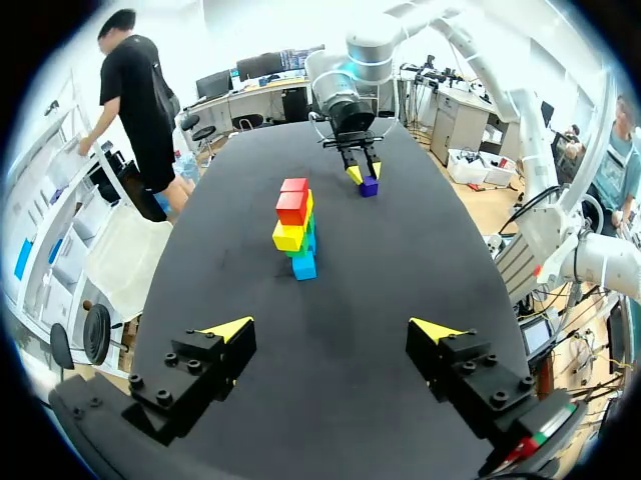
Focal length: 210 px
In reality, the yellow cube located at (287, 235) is 38 millimeters wide.
